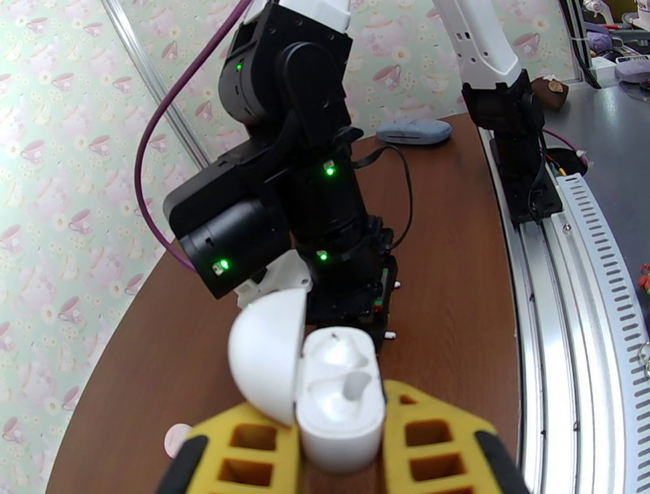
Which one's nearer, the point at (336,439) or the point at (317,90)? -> the point at (336,439)
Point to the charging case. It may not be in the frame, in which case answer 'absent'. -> (339,406)
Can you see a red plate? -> no
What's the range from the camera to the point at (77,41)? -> approximately 58.5 cm
